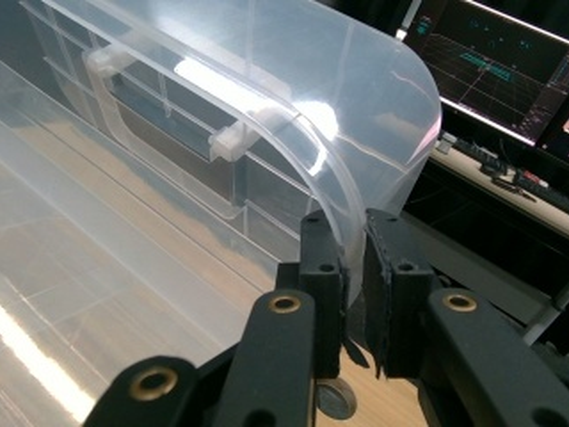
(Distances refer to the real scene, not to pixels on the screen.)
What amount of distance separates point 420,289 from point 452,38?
1589mm

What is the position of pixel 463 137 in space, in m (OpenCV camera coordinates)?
(0.705, -0.298, 1.462)

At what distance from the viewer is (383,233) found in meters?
0.093

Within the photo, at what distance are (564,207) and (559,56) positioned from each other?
533 mm

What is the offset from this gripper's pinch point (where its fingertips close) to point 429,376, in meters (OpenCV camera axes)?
(0.011, 0.025, -0.034)

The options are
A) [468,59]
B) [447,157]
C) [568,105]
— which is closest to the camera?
[447,157]

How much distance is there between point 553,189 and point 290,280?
1536mm

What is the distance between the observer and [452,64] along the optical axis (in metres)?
1.410

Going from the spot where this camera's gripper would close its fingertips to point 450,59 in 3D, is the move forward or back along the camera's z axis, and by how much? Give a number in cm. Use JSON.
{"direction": "forward", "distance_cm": 129.7}

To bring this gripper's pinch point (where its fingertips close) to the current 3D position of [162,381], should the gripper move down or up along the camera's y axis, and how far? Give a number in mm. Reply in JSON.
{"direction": "down", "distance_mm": 17}

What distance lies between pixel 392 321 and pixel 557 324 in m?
2.166

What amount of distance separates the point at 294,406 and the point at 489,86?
159.2cm

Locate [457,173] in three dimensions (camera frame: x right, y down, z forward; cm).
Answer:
(45.1, -10.4, 96.5)

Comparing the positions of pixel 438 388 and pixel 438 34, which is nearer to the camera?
pixel 438 388

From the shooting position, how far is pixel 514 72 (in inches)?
51.59

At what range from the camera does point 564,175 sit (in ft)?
4.341

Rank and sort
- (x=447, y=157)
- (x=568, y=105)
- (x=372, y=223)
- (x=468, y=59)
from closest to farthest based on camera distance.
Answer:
(x=372, y=223)
(x=447, y=157)
(x=568, y=105)
(x=468, y=59)

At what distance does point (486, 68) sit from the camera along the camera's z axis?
4.441 feet

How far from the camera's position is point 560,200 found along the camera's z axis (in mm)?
1184

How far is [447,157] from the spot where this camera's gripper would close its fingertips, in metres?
1.125

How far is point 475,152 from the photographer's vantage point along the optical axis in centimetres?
131.0

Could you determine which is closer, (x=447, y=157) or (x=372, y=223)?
(x=372, y=223)

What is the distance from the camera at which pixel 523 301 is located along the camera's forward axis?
1424 millimetres

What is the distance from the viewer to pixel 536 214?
0.929m

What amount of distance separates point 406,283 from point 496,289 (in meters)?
1.650

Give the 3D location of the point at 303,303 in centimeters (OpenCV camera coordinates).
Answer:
(0.4, 1.7, 7.3)

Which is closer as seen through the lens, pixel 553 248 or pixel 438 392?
pixel 438 392
